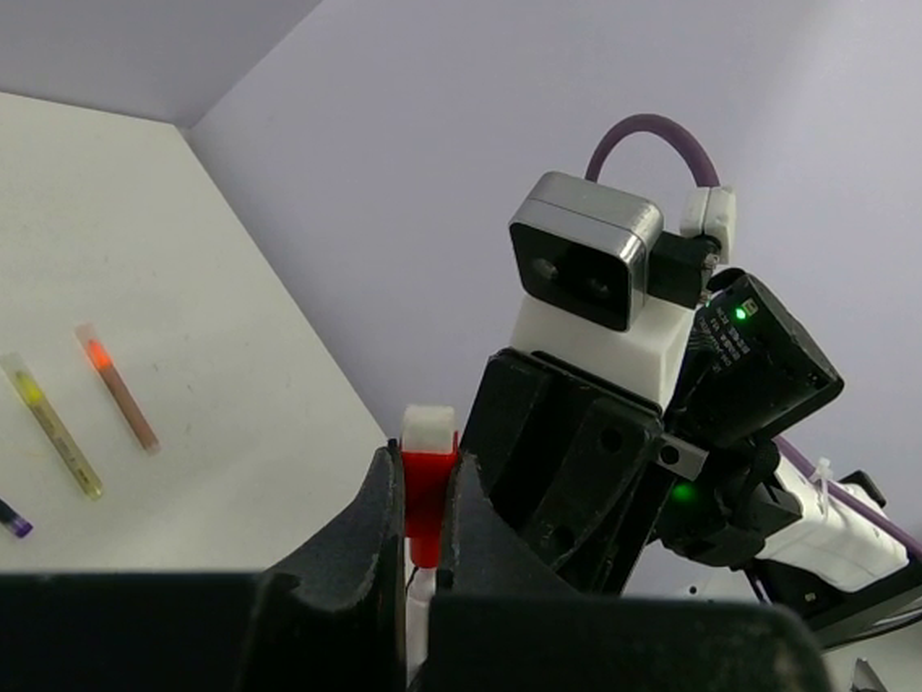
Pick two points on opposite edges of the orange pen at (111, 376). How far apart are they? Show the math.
Real size ≈ 12.1 cm
Opposite edges: (81, 327), (156, 451)
Size in pixels = √((156 - 81)² + (451 - 327)²) = 145 px
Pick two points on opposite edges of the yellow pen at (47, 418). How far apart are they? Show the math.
Real size ≈ 12.2 cm
Opposite edges: (6, 356), (99, 496)
Size in pixels = √((99 - 6)² + (496 - 356)²) = 168 px
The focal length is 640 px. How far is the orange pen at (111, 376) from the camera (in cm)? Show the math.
Depth = focal length · real size / size in pixels = 640 · 12.1 / 145 = 53.4 cm
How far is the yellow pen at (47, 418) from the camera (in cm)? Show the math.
Depth = focal length · real size / size in pixels = 640 · 12.2 / 168 = 46.5 cm
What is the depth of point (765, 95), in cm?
70.0
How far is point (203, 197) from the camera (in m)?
0.787
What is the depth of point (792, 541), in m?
0.377
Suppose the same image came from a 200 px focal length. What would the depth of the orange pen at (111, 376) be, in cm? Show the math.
Depth = focal length · real size / size in pixels = 200 · 12.1 / 145 = 16.7 cm
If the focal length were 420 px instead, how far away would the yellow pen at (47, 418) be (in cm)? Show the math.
Depth = focal length · real size / size in pixels = 420 · 12.2 / 168 = 30.5 cm
